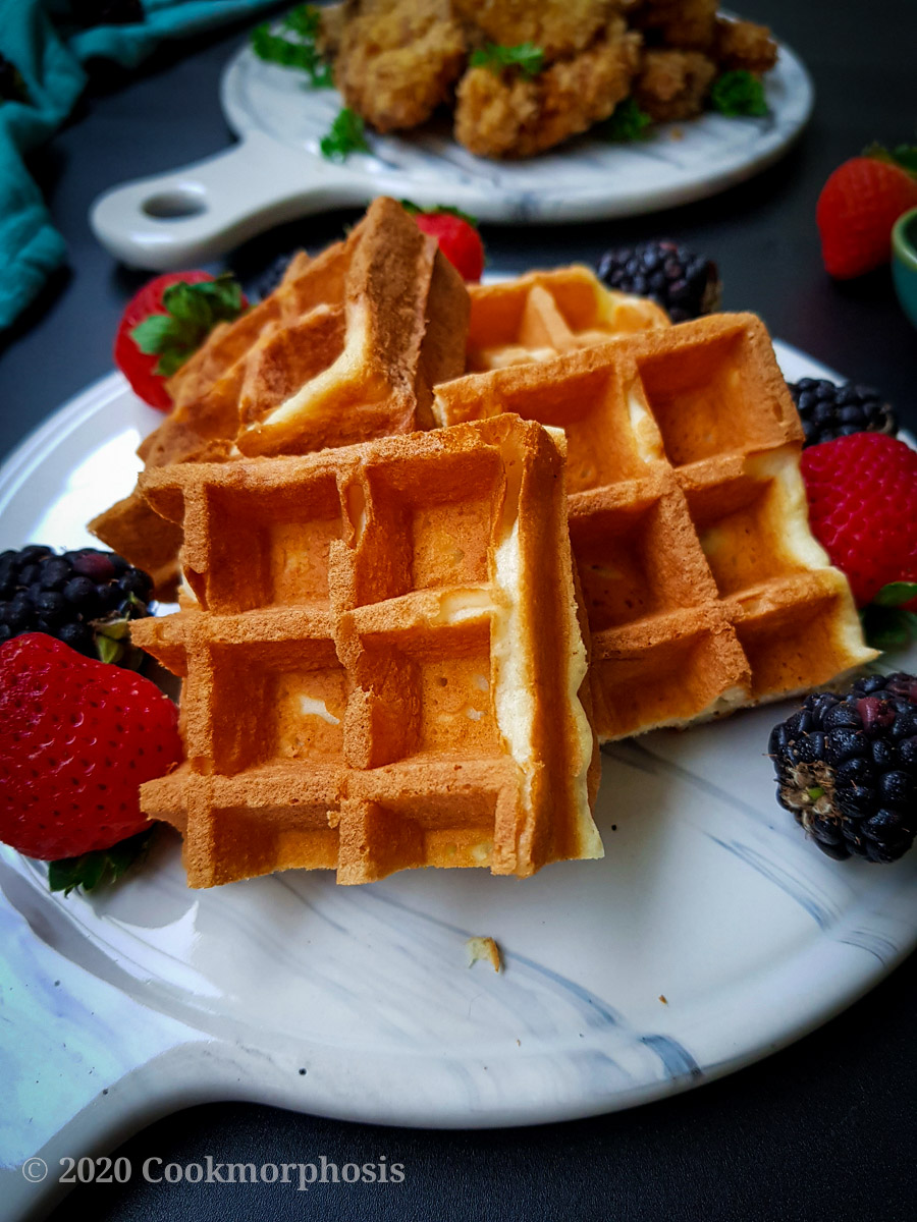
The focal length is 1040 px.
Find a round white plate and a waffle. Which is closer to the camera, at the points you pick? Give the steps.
Round white plate: pixel (423, 169), depth ~ 33.5 cm
Waffle: pixel (378, 658), depth ~ 18.0 cm
Depths: 18.0 < 33.5
Answer: waffle
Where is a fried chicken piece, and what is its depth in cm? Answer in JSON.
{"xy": [545, 99], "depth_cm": 32.1}
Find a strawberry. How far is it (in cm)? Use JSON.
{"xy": [171, 328], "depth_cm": 25.1}
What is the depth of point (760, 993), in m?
0.177
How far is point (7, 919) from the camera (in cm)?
19.0
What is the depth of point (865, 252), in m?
0.312
